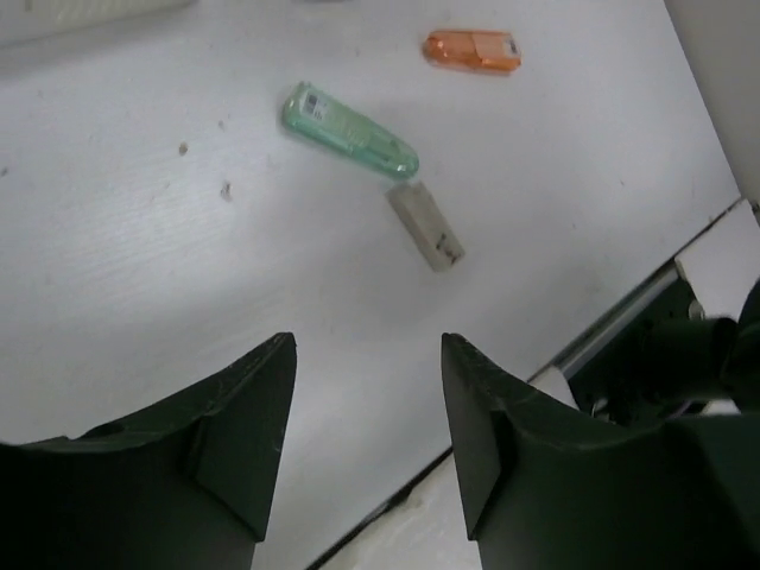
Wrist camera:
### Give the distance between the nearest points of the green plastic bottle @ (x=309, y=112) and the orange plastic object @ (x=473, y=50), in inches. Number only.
3

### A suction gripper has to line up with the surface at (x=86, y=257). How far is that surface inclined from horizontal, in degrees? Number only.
0

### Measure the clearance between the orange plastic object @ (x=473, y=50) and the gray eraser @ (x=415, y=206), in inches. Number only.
4

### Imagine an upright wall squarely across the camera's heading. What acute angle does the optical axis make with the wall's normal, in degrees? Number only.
58

